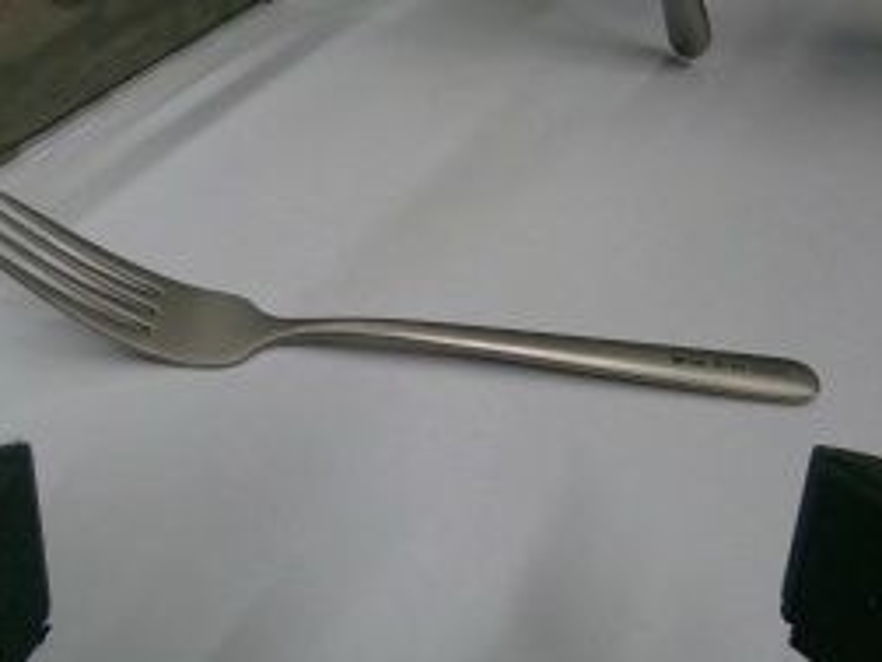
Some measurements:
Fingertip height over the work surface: 3.7 cm
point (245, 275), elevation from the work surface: 0.0 cm
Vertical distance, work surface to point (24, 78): 2.2 cm
